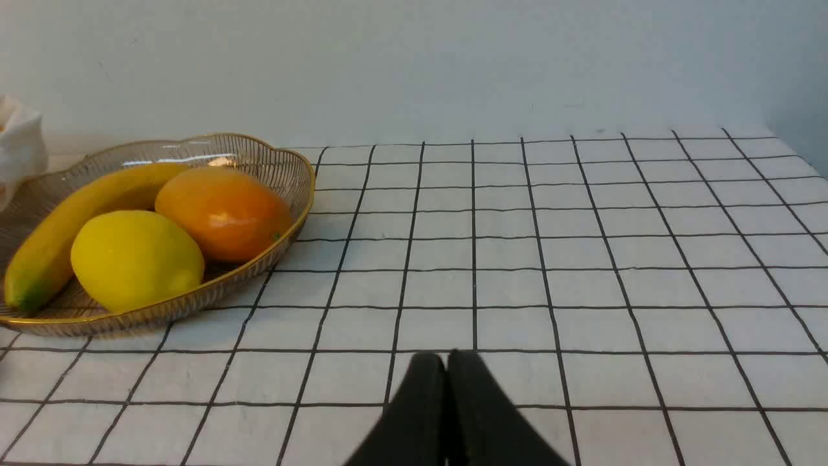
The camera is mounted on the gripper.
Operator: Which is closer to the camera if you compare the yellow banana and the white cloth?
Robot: It looks like the yellow banana is nearer.
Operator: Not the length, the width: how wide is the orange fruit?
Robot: 60 millimeters, roughly.
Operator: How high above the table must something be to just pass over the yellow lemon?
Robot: It reaches 66 millimeters.
